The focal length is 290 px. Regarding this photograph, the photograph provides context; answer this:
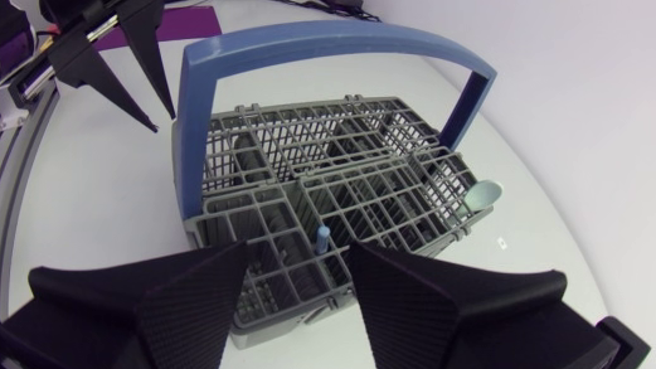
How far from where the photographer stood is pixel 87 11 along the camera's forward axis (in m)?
0.10

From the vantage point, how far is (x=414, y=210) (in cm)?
19.0

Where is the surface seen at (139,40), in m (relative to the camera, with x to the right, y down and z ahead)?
(-0.115, -0.089, 0.132)

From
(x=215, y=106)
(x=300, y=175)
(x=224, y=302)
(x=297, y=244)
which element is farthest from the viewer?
(x=215, y=106)

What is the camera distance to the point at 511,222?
0.40 m

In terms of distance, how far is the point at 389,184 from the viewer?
19.7 centimetres

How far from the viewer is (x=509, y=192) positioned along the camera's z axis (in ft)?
1.47

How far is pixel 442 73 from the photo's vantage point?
0.72 metres

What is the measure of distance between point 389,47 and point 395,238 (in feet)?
0.37

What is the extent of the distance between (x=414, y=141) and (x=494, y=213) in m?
0.26

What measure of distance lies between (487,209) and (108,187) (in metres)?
0.37

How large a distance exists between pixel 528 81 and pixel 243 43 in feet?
2.17

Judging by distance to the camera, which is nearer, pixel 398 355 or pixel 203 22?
pixel 398 355

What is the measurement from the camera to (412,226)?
0.18 meters

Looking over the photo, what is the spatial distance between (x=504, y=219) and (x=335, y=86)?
37.2 centimetres

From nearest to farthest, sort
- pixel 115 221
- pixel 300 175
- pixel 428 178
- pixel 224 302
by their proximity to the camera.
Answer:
pixel 224 302 < pixel 300 175 < pixel 428 178 < pixel 115 221

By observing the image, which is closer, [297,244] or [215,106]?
[297,244]

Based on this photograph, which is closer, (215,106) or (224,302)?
(224,302)

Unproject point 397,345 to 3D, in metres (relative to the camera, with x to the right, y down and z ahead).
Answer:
(0.022, 0.050, 0.077)

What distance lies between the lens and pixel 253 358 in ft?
0.65

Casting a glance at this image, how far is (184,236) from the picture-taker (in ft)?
0.81

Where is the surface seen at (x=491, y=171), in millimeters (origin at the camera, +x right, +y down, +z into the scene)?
(306, -20, 472)

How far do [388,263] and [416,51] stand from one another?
0.10m
